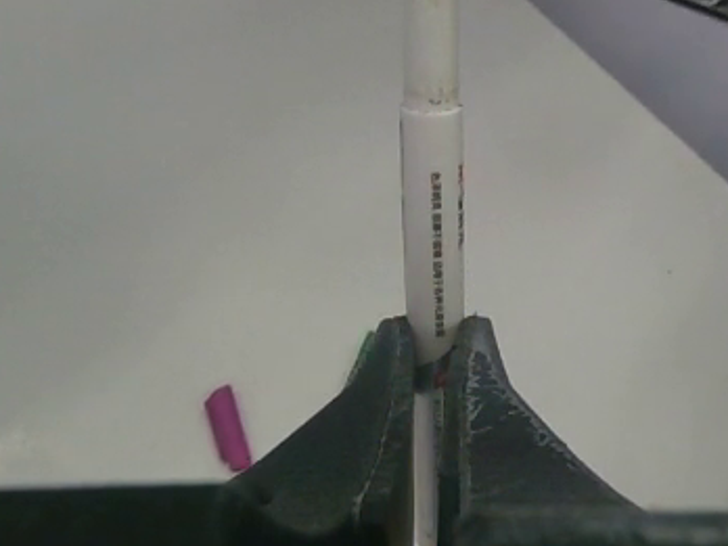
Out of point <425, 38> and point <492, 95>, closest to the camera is point <425, 38>.
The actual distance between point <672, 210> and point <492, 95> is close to 7in.
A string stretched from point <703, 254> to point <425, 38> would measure 22in.
